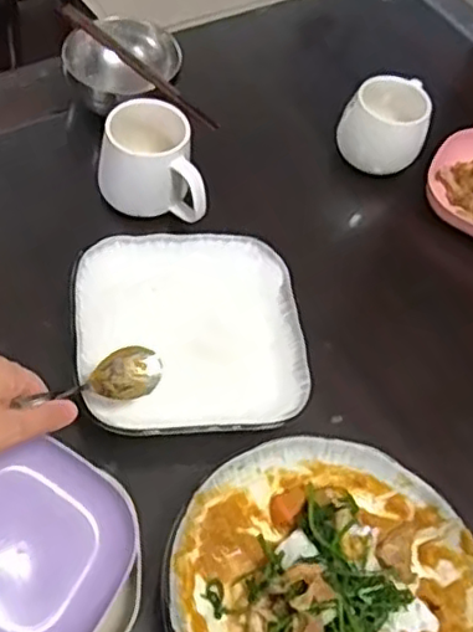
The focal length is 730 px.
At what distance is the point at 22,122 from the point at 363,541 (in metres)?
0.56

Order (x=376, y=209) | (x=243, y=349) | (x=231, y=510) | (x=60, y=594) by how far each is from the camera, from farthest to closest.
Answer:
(x=376, y=209)
(x=243, y=349)
(x=231, y=510)
(x=60, y=594)

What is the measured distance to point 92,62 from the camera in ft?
2.63

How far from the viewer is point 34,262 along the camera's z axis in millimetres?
710

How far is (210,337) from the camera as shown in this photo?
0.66 m

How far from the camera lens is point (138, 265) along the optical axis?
683mm

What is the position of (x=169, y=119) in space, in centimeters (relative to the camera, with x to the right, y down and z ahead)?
(-6.7, -19.2, 70.6)

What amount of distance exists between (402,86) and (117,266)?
1.192ft

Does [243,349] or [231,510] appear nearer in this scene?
[231,510]

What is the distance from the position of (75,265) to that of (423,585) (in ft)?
1.24

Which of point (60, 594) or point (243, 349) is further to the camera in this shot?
point (243, 349)

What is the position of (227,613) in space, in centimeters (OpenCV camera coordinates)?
(-0.9, 20.9, 53.3)

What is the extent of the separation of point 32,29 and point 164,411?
1220 mm

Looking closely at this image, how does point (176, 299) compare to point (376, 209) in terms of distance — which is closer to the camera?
point (176, 299)

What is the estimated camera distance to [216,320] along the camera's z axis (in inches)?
26.18

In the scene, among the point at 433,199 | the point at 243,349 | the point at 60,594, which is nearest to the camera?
the point at 60,594

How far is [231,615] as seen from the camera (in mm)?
533

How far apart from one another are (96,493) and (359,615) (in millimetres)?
199

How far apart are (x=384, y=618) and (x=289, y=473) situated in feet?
0.40

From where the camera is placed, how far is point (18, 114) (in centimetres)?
80.1

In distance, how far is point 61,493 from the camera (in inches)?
21.23

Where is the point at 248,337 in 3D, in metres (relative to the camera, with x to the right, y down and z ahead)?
(0.008, 0.018, 0.657)

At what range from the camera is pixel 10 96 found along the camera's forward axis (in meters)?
0.82
